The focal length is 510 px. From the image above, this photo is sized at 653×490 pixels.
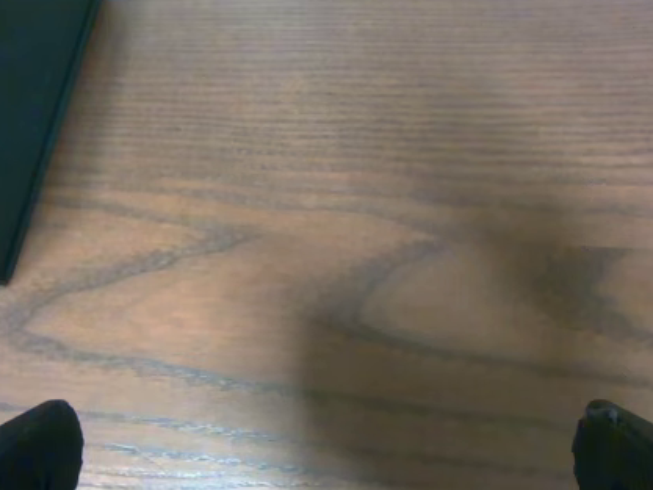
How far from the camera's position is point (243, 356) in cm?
20.2

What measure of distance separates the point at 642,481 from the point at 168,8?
0.293 metres

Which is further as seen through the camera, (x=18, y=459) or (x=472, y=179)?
(x=472, y=179)

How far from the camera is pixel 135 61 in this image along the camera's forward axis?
10.40 inches

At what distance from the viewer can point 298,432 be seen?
190 mm

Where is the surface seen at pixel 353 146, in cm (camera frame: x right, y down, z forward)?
(1.2, -4.6, 23.8)

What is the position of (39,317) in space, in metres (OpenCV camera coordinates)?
(-0.120, 0.030, 0.211)

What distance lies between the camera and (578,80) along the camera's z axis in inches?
9.77

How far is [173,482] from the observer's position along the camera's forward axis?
0.185 metres

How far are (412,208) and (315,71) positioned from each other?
0.294 ft

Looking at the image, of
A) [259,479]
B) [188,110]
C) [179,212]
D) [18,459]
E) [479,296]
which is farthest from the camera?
[188,110]

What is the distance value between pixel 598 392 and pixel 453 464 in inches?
2.47

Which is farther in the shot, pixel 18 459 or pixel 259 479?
pixel 259 479

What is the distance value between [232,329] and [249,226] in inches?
1.83

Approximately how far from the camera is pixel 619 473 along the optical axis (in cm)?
8.1

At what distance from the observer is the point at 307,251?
0.717ft

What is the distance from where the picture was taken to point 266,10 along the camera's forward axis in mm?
274

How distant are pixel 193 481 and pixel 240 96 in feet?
0.572

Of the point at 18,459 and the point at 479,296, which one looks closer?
the point at 18,459

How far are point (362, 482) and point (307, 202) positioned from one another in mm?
117

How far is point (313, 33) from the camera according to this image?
26.7 cm

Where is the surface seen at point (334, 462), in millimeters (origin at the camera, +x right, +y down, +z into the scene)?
(3, 80, 185)

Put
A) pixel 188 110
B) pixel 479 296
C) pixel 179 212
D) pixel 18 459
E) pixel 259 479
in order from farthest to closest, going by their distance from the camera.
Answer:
pixel 188 110
pixel 179 212
pixel 479 296
pixel 259 479
pixel 18 459
